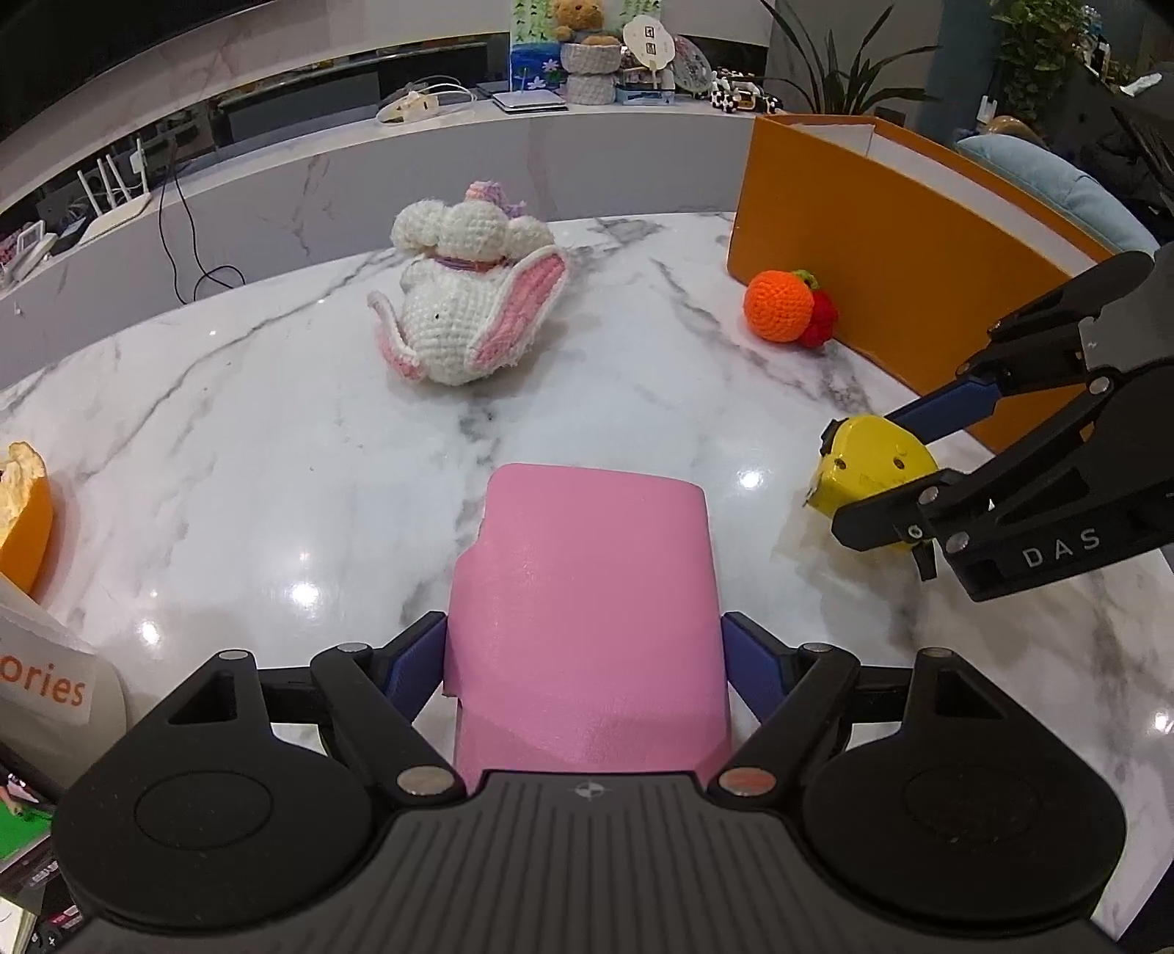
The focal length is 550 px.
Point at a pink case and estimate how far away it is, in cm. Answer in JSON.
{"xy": [588, 617], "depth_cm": 13.7}
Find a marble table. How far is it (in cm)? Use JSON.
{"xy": [257, 456], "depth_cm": 24.0}
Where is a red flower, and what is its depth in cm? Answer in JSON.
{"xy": [821, 321], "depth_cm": 28.2}
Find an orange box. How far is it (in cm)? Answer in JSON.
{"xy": [903, 243], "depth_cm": 24.0}
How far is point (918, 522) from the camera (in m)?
0.14
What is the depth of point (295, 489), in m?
0.23
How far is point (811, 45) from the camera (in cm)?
109.3
